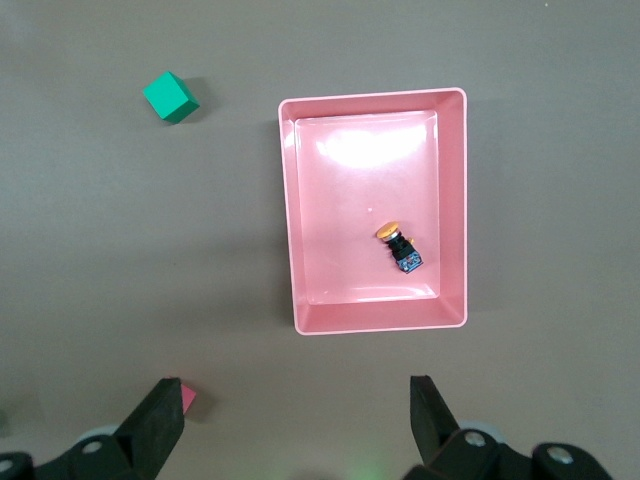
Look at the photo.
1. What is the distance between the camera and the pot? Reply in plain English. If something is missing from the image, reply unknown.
unknown
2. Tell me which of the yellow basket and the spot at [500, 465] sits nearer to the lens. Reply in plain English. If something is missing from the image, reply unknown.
unknown
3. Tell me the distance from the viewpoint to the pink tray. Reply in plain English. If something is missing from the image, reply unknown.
About 52.2 cm.
